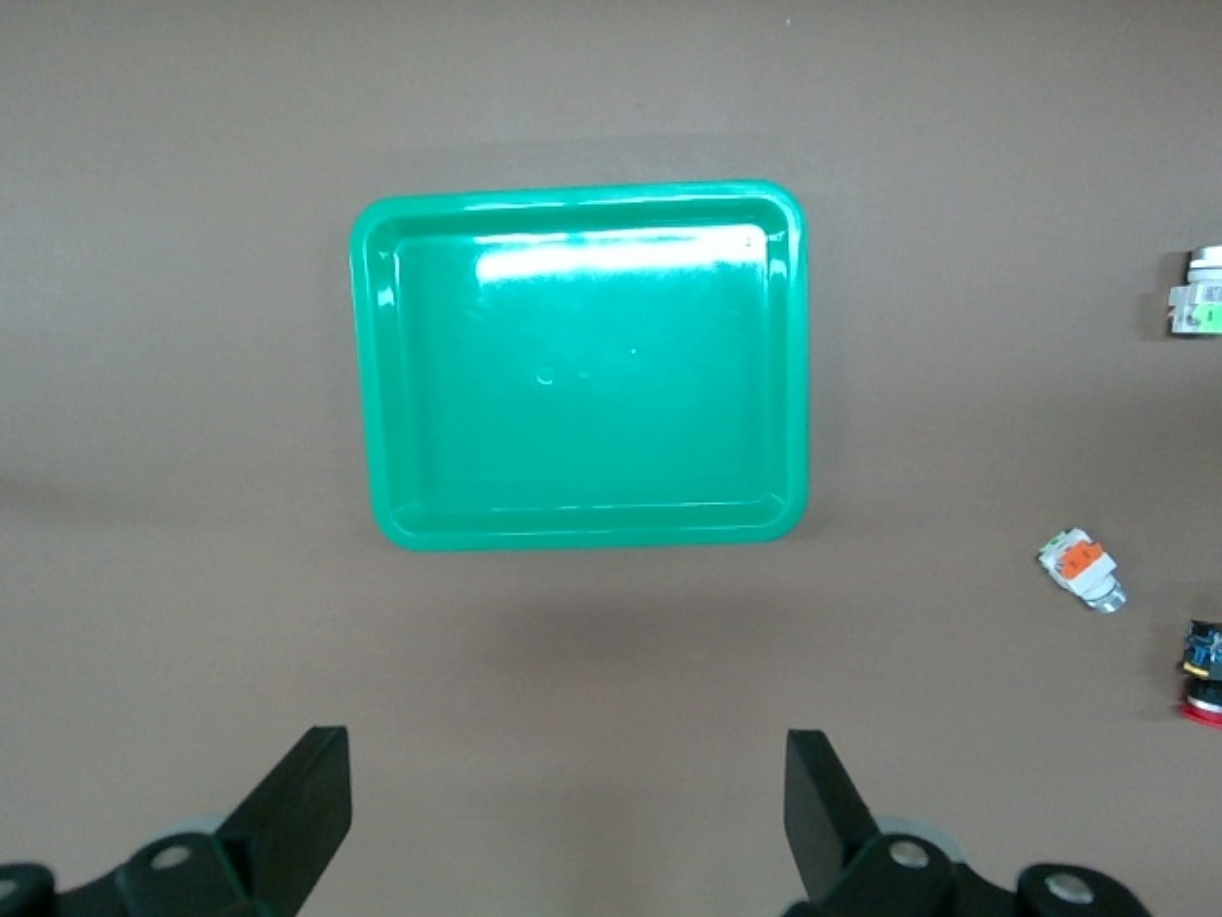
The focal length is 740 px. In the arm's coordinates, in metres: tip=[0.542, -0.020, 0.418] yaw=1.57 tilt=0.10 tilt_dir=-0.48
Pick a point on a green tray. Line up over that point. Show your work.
Green tray: pixel (583, 354)
Spot straight below the gripper: (628, 450)
Error right in the picture ≈ -0.034 m
Error up in the picture ≈ 0.075 m
Picture right, in the arm's axes = (cos(yaw), sin(yaw)) = (cos(1.57), sin(1.57)) = (0.001, 1.000)
Picture up, in the arm's axes = (-sin(yaw), cos(yaw)) = (-1.000, 0.001)
Move = error right × picture right + error up × picture up = -0.034 × (0.001, 1.000) + 0.075 × (-1.000, 0.001) = (-0.075, -0.034) m
Goal = tip + move = (0.542, -0.020) + (-0.075, -0.034) = (0.467, -0.054) m
Distance to move = √((-0.075)² + (-0.034)²) = 0.082 m
Lined up before the move (within 0.02 m)? 0.082 ≥ 0.02, so no
